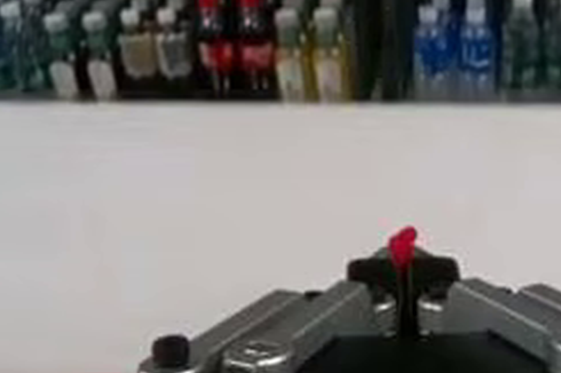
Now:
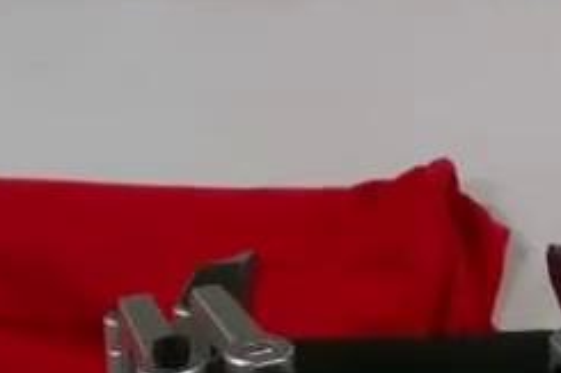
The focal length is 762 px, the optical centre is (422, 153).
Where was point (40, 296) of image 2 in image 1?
out of view
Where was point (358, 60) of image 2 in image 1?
[324, 240]
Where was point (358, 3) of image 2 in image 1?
[330, 154]
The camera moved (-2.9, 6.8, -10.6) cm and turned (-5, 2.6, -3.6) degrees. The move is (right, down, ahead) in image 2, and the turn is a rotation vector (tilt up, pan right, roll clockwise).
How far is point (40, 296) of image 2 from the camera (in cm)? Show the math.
Same point in image 1: out of view, so can't triangulate
Estimated depth ≈ 32.3 cm
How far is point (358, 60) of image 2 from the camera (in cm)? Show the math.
Same point in image 1: (324, 240)
Lens distortion: small
With the camera's turn undone = (324, 240) rotated by (5, -2.6, 3.6) degrees = (286, 166)
Shift in y = 166 - 60 = 106 px
Pixels from centre = 166 - 153 = 13 px
Depth = (focal length · move down - pixels from centre · move ahead) / shift = (762 · 6.8 - 13 · (-10.6)) / 106 = (5181.6 - (-137.8)) / 106 = 5319.4 / 106 = 50.2 cm
